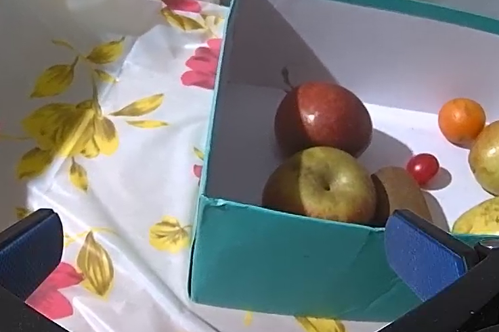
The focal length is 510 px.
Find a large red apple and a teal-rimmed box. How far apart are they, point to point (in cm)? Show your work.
Large red apple: pixel (316, 112), depth ≈ 33.5 cm
Teal-rimmed box: pixel (407, 55), depth ≈ 39.3 cm
Difference across the image ≈ 9.8 cm
Depth difference = 39.3 - 33.5 = 5.8 cm
Distance = √(difference across the image² + depth difference²) = √(9.8² + 5.8²) = 11.4 cm
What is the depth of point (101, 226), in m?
0.32
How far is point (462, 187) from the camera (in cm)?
36.9
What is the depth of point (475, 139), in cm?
37.1
